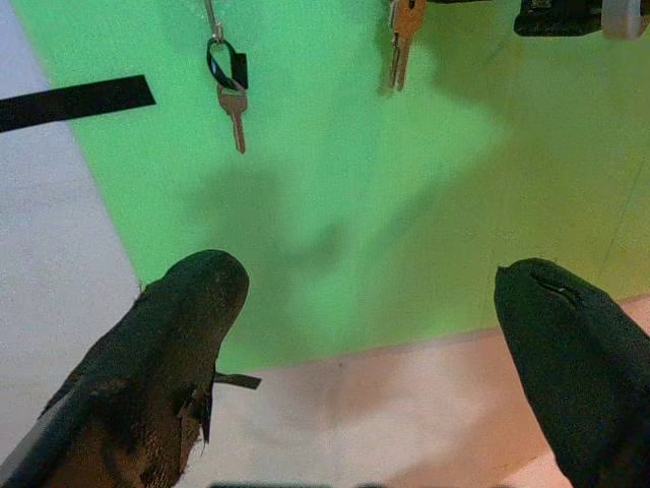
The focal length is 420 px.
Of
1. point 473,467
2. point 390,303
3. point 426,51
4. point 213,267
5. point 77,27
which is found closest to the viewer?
point 213,267

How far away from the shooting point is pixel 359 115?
260 millimetres

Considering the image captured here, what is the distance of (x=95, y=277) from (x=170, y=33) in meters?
0.18

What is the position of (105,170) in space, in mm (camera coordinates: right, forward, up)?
(-138, 254, 45)

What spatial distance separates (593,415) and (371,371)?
0.36 meters

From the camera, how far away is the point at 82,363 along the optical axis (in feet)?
0.20

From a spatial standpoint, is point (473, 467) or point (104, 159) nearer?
point (104, 159)

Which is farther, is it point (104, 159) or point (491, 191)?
point (491, 191)

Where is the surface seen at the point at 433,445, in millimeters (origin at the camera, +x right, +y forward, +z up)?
(131, 519, -254)

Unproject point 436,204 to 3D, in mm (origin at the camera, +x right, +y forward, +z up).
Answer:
(80, 310, 29)

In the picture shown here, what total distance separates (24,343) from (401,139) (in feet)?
1.06

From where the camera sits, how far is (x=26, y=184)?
25.1cm

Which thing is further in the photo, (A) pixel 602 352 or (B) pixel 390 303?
(B) pixel 390 303

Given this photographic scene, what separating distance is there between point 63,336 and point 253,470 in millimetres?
276

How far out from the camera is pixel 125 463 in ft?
0.19

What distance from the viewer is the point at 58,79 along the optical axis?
8.71 inches

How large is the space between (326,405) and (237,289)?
14.54 inches

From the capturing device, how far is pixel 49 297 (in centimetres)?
30.0

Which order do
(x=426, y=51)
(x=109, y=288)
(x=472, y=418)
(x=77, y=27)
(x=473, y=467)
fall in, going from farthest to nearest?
(x=473, y=467) → (x=472, y=418) → (x=109, y=288) → (x=426, y=51) → (x=77, y=27)

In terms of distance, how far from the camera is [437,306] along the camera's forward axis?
0.37 m

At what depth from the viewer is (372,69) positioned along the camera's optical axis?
245mm

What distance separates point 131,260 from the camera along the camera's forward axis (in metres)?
0.29

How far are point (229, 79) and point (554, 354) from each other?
21.5 centimetres
